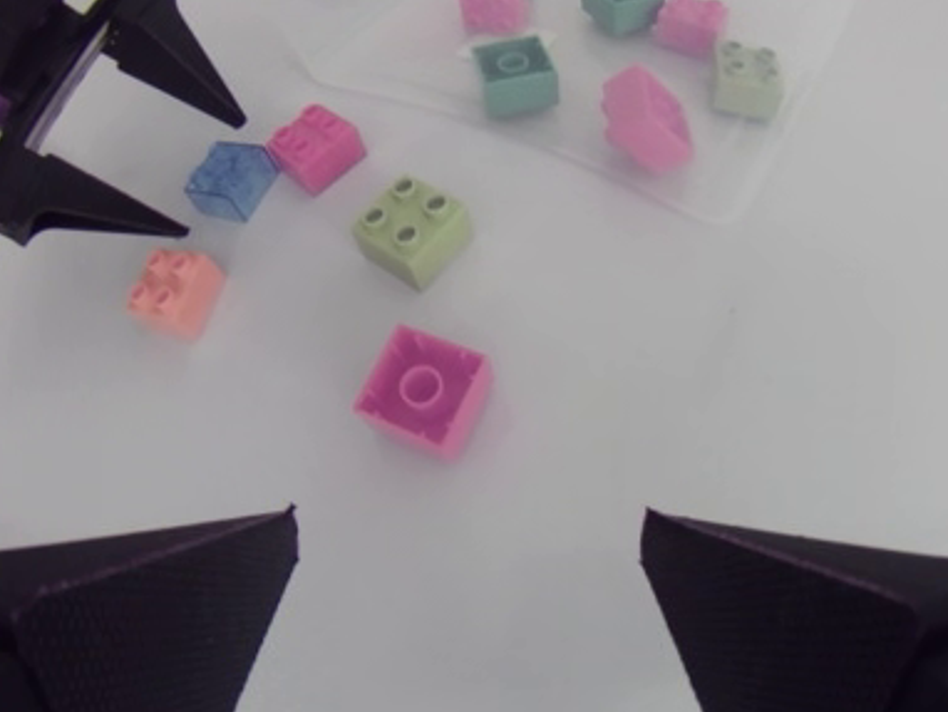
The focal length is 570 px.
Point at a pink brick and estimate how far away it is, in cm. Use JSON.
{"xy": [425, 395], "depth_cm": 17.4}
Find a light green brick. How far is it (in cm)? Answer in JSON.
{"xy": [750, 85], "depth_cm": 20.1}
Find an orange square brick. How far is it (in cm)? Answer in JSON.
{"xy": [177, 289], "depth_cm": 20.2}
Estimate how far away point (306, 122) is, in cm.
22.4
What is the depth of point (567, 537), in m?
0.167
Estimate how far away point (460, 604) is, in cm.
16.3
